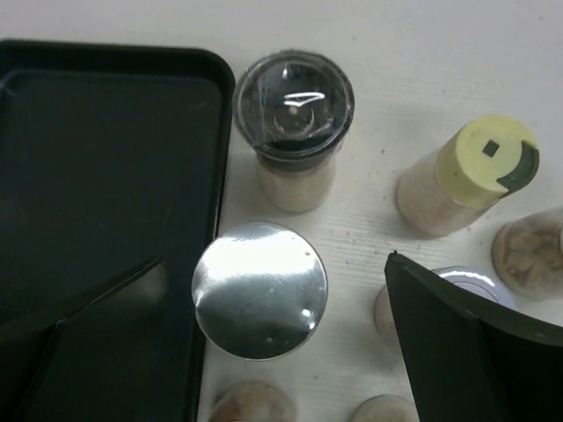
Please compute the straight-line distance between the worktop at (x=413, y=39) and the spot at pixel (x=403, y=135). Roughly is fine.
My estimate is 10 cm.
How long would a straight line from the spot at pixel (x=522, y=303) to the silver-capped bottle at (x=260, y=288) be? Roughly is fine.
It comes to 24 cm.
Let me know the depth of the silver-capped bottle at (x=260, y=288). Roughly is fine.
It's 16 cm away.
